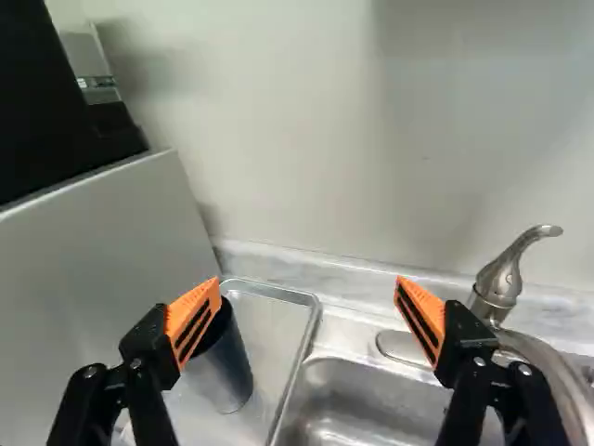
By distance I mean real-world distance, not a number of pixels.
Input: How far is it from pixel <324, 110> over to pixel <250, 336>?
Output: 41.6 centimeters
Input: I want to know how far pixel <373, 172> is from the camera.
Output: 35.3 centimeters
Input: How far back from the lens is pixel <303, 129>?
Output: 35.0 centimeters
